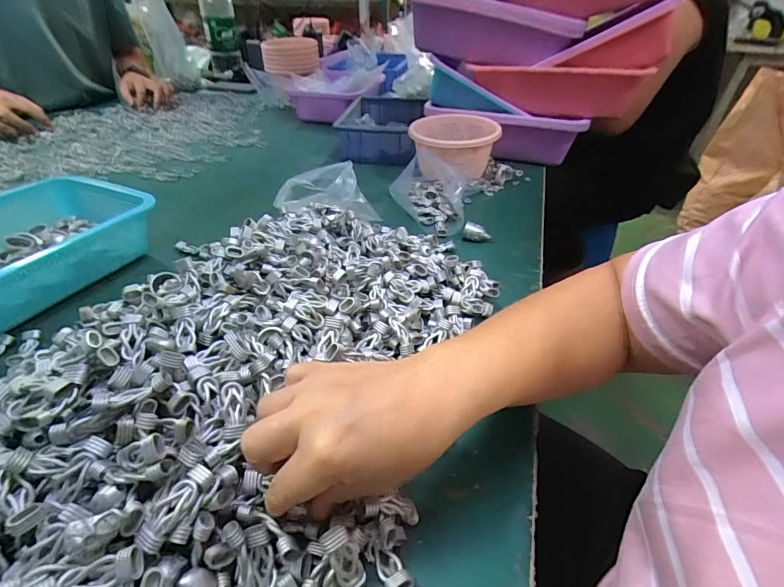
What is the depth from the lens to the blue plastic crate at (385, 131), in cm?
82.8
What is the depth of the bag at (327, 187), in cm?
56.2
